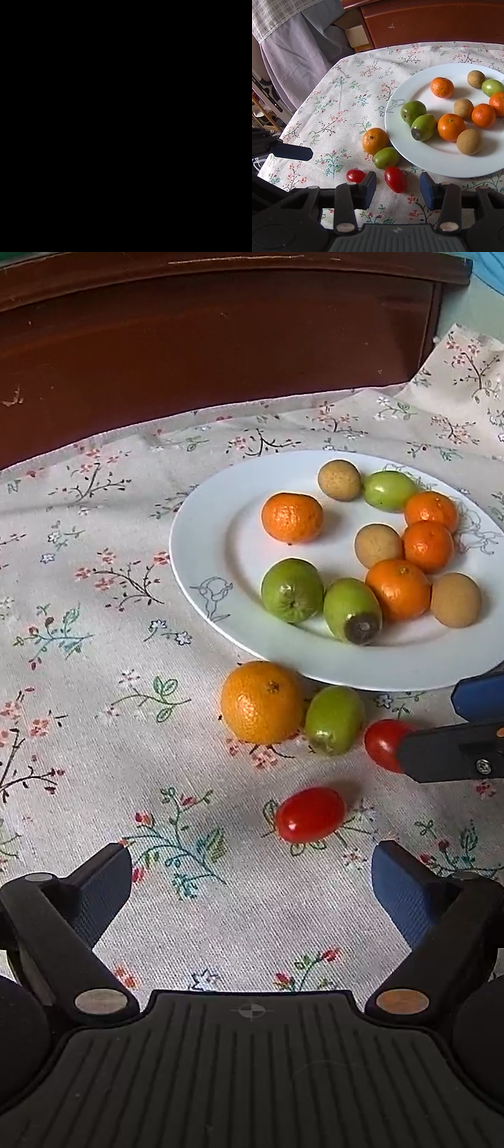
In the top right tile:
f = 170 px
As the crow flies, the green round fruit seen at (385, 157) to the point at (391, 30) is 30.1 cm.
Of the green round fruit seen at (385, 157) and the white round plate seen at (447, 167), nearest the camera position is the white round plate.
Along the camera's viewing axis, the loose orange mandarin seen at (375, 141) is 20.9 cm out.
Of the point at (449, 87) and the point at (478, 138), the one in front from the camera's view is the point at (478, 138).
